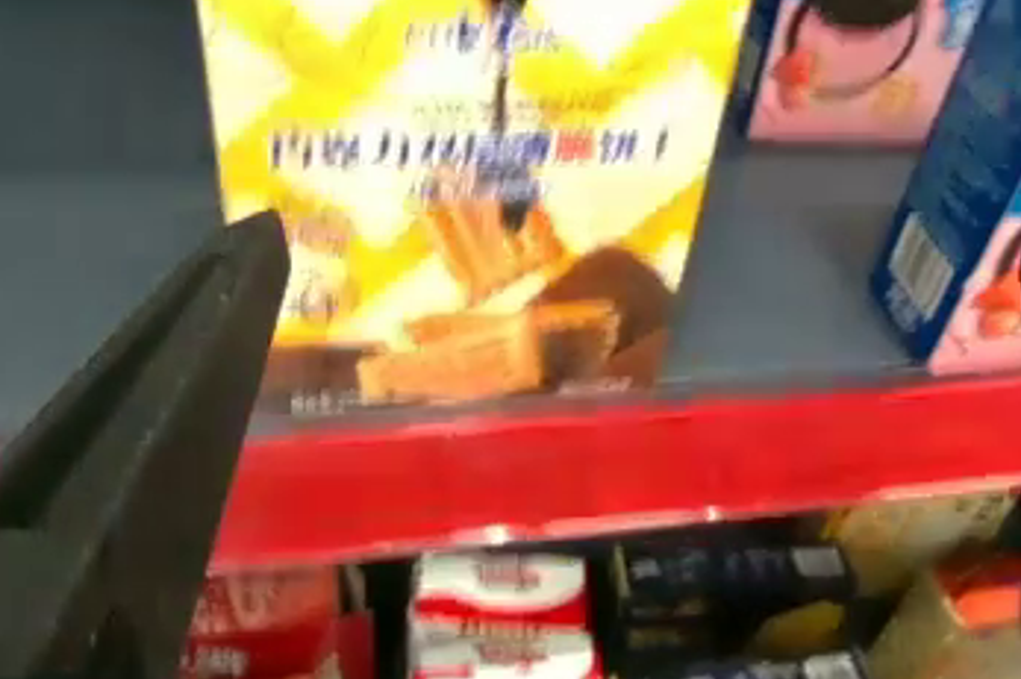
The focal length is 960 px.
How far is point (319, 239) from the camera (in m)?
0.233
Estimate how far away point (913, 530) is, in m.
0.663
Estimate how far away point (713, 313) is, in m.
0.334
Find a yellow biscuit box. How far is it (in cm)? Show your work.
Pixel: (469, 36)
Edge pixels: (217, 138), (711, 158)
Span in the image = sqrt((711 - 217)^2 + (158 - 138)^2) = 494 px
Physical span ≈ 11.6 cm
Distance = focal length * physical span / span in the image = 960 * 11.6 / 494 = 22.5 cm
